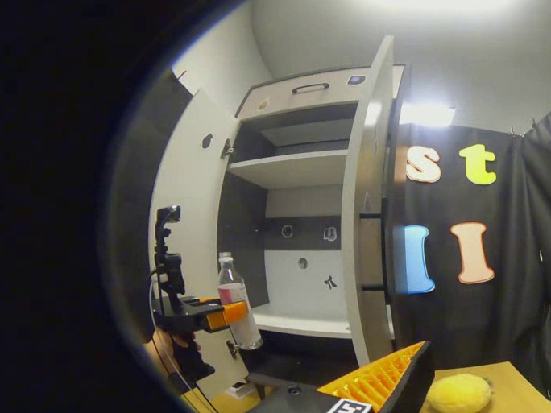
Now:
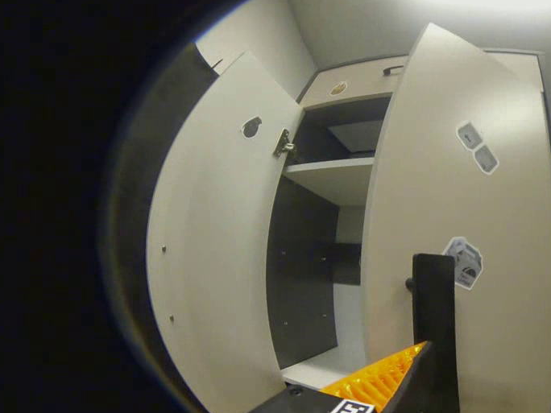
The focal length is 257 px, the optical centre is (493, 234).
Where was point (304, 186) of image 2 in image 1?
[242, 177]
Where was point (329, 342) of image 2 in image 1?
[263, 299]
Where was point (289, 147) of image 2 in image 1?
[231, 151]
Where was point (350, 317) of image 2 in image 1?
[278, 278]
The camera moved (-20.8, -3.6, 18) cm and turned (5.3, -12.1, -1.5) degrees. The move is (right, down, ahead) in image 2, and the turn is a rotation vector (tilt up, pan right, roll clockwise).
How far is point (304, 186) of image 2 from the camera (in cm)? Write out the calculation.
Same point in image 1: (242, 177)
Lens distortion: too large to triangulate
Depth: about 46.0 cm
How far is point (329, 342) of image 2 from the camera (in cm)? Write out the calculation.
Same point in image 1: (263, 299)
Lens distortion: too large to triangulate
Depth: about 53.0 cm
